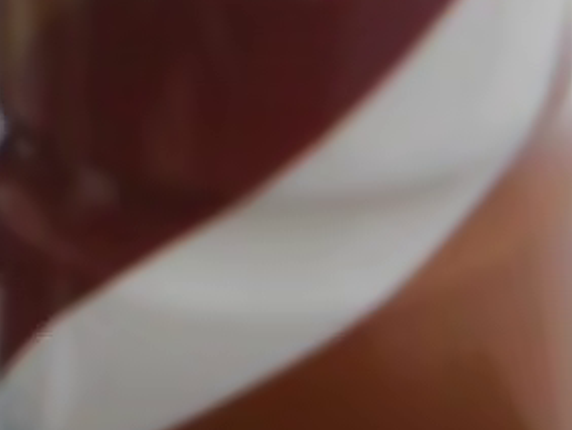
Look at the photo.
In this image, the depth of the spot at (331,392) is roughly 66 mm.
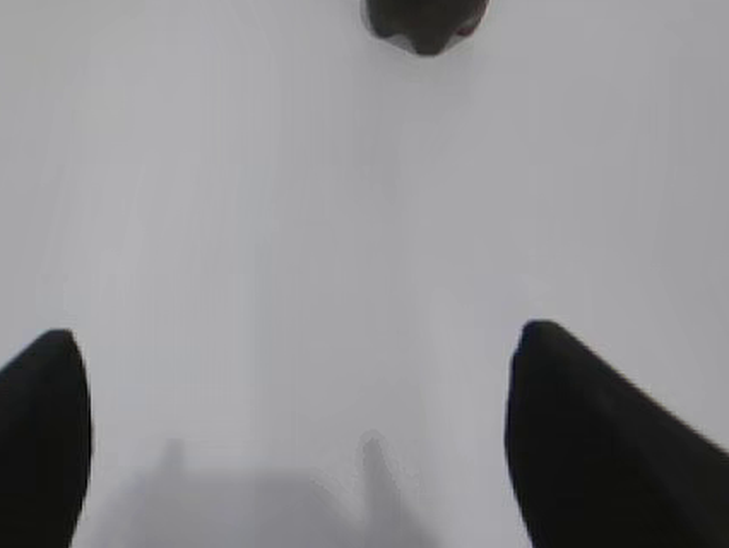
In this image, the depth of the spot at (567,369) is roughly 104 mm.
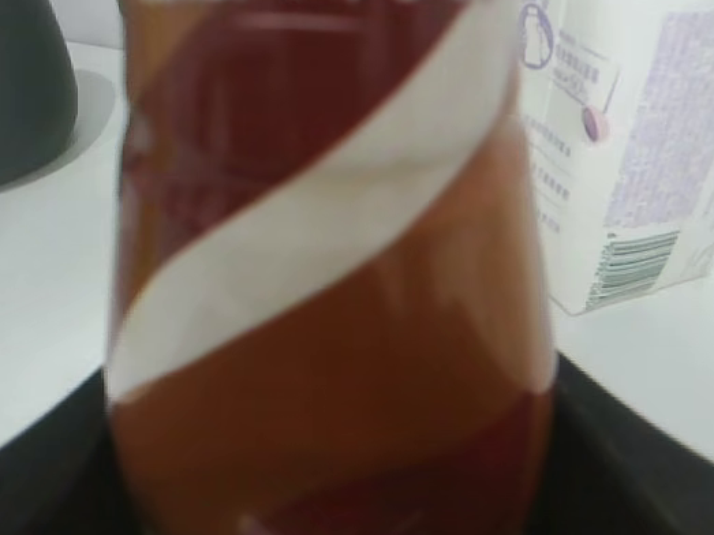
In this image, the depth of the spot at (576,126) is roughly 150 mm.
